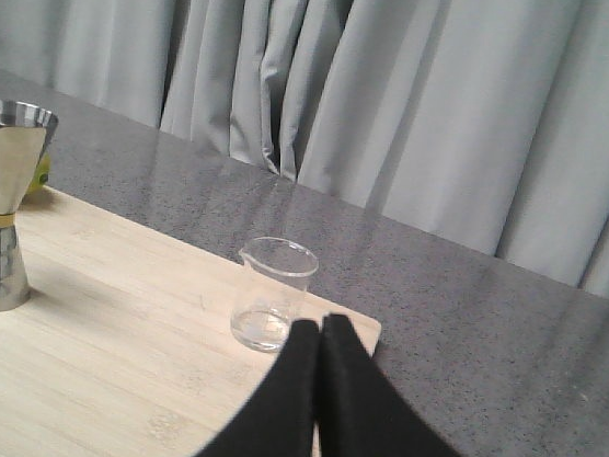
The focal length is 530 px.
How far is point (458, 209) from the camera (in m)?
0.73
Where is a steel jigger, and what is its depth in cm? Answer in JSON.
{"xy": [11, 133], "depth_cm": 29.5}
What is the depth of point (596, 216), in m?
0.68
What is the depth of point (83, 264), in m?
0.39
